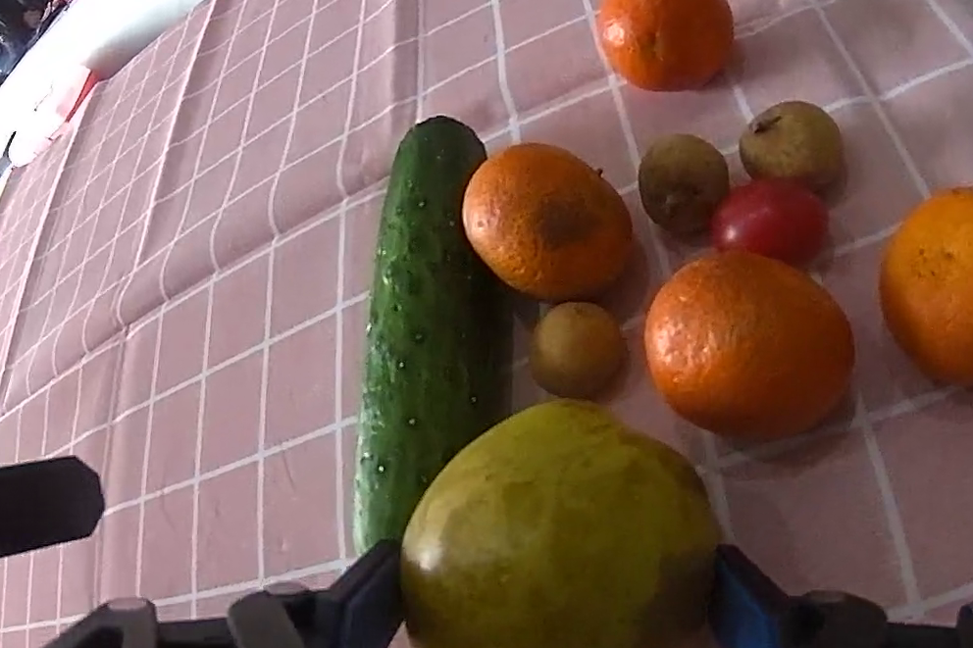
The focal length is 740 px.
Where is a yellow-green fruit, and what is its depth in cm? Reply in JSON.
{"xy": [556, 555], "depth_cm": 11.2}
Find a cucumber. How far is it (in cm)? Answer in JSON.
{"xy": [435, 365], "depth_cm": 18.8}
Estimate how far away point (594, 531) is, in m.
0.114
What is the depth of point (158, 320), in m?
0.314
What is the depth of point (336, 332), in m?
0.253
